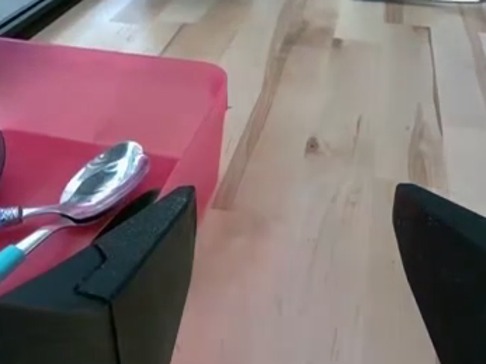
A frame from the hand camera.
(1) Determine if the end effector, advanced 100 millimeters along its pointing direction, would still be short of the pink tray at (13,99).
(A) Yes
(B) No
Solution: A
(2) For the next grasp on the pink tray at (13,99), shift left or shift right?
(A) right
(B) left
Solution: B
